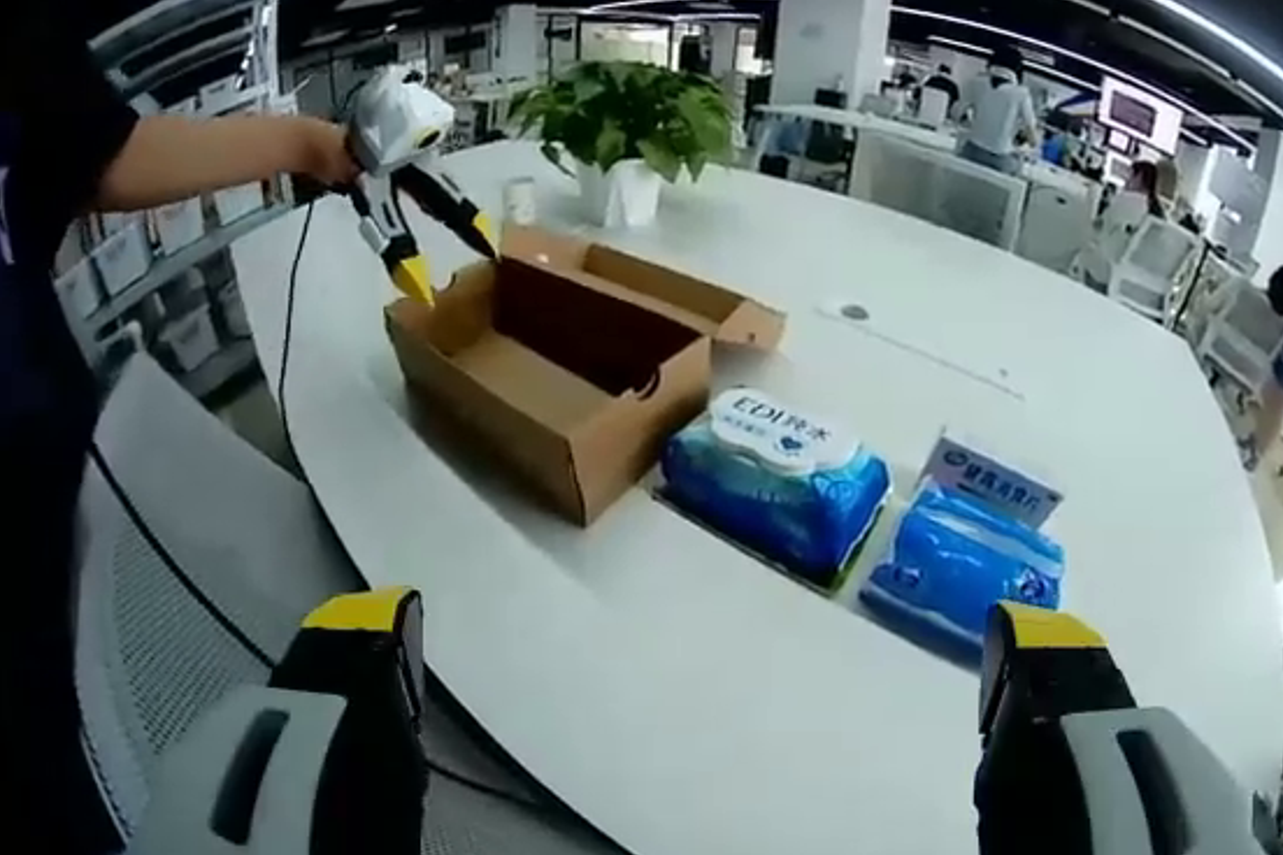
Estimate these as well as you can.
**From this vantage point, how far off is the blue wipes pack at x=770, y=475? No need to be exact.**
Approximately 0.31 m.

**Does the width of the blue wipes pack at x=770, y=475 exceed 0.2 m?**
Nope

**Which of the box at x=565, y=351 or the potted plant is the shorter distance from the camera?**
The box, it seems.

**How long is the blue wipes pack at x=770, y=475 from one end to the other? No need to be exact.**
0.14 m.

